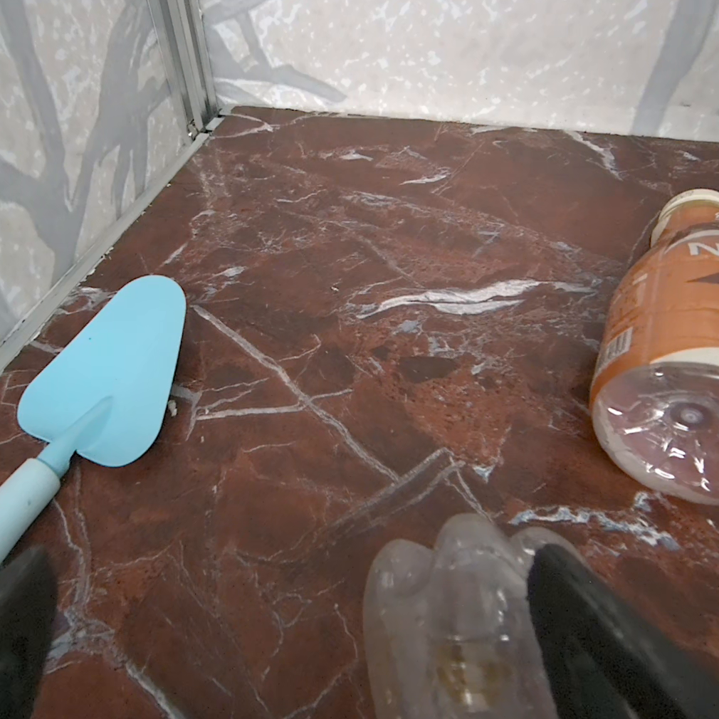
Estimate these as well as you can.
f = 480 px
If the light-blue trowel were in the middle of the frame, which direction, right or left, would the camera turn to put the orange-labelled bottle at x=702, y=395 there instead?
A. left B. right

B

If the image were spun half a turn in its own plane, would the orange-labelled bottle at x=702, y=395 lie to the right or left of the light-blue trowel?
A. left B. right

A

